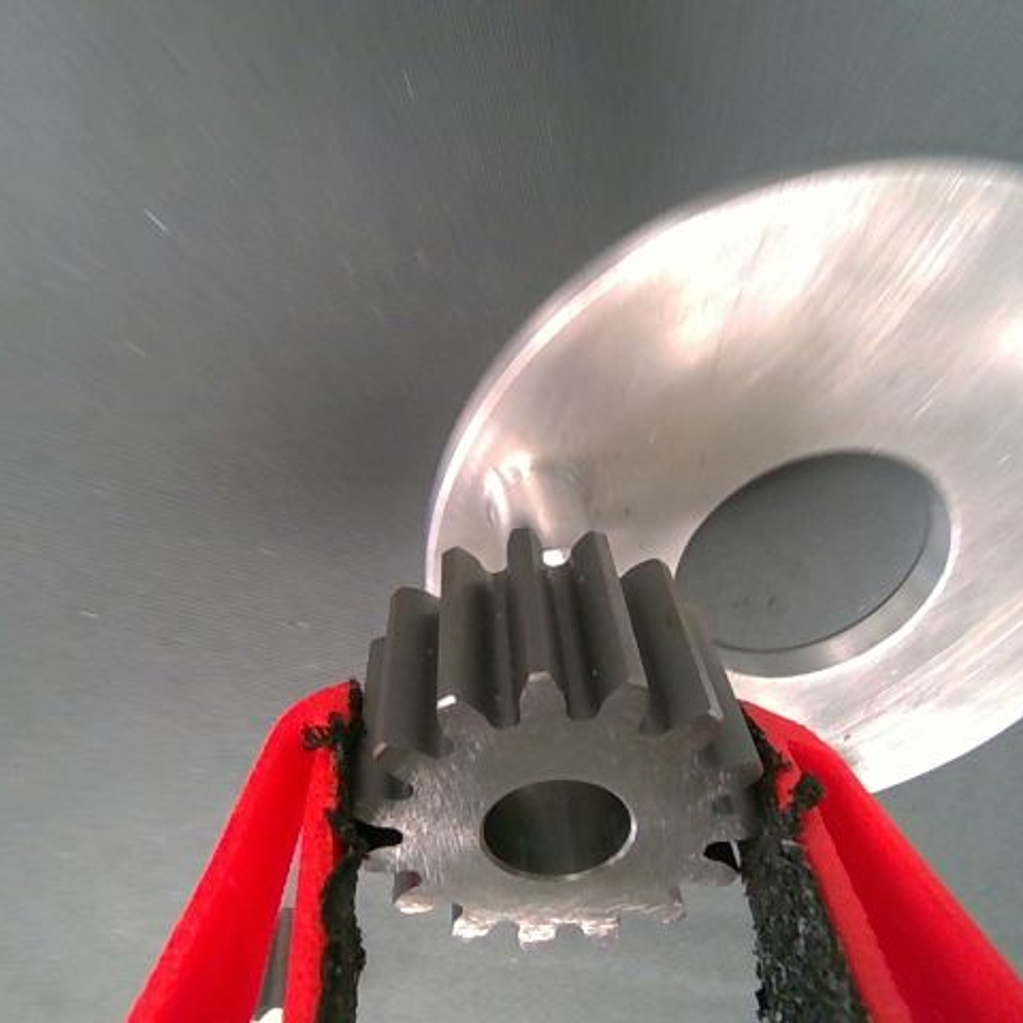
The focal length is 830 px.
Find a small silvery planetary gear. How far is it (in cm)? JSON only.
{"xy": [559, 757], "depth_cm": 7.6}
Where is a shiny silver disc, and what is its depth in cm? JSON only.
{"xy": [928, 318], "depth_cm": 12.3}
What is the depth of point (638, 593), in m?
0.088
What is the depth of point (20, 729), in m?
0.162
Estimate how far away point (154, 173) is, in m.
0.109
